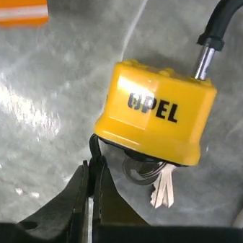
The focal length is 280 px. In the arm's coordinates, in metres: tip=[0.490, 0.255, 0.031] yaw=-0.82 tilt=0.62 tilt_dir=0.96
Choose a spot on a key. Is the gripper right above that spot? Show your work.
Key: at (161, 188)
Spot straight below the gripper: (98, 164)
Offset right in the picture ≈ 0.036 m
Offset up in the picture ≈ -0.011 m
Picture right, in the arm's axes = (cos(yaw), sin(yaw)) = (cos(-0.82), sin(-0.82)) = (0.682, -0.731)
Picture up, in the arm's axes = (-sin(yaw), cos(yaw)) = (0.731, 0.682)
Move = offset right * picture right + offset up * picture up = 0.036 * (0.682, -0.731) + (-0.011) * (0.731, 0.682) = (0.017, -0.034) m
New position = tip + move = (0.490, 0.255) + (0.017, -0.034) = (0.507, 0.221) m
Length of the move = sqrt(0.017^2 + (-0.034)^2) = 0.038 m
Lined up (within 0.02 m)? 0.038 >= 0.02, so no
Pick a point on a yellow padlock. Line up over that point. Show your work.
Yellow padlock: at (156, 114)
Spot straight below the gripper: (98, 164)
Offset right in the picture ≈ 0.031 m
Offset up in the picture ≈ 0.037 m
Picture right, in the arm's axes = (cos(yaw), sin(yaw)) = (cos(-0.82), sin(-0.82)) = (0.682, -0.731)
Picture up, in the arm's axes = (-sin(yaw), cos(yaw)) = (0.731, 0.682)
Move = offset right * picture right + offset up * picture up = 0.031 * (0.682, -0.731) + 0.037 * (0.731, 0.682) = (0.048, 0.003) m
New position = tip + move = (0.490, 0.255) + (0.048, 0.003) = (0.538, 0.258) m
Length of the move = sqrt(0.048^2 + 0.003^2) = 0.048 m
Lined up already (within 0.02 m)? 0.048 >= 0.02, so no
